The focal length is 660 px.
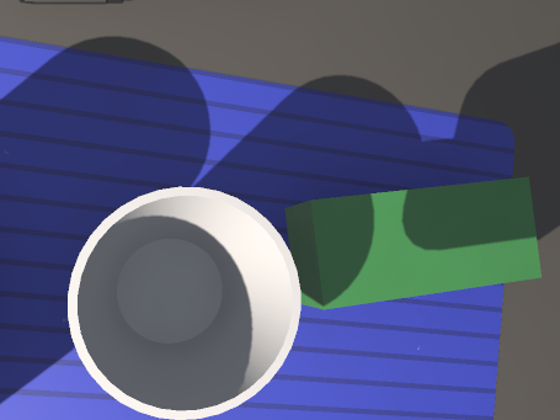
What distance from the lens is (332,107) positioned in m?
0.33

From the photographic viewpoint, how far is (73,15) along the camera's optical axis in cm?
30.5

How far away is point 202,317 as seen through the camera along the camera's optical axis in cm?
30.4

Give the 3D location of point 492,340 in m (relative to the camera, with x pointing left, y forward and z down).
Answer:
(-0.110, 0.342, 0.067)

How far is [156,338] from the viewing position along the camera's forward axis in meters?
0.30

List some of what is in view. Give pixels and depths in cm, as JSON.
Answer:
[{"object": "block", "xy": [412, 242], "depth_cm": 28.6}, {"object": "cup", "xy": [184, 303], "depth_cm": 30.3}]

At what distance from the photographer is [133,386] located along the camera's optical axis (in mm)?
224

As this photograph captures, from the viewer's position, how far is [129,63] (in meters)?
0.31

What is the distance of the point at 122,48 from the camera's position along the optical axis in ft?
1.01

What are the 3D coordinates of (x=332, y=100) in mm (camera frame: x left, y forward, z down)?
(-26, 331, -54)

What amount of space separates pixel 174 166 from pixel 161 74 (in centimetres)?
4.4

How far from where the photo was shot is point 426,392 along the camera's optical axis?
1.087 feet

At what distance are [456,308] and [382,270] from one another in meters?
0.08
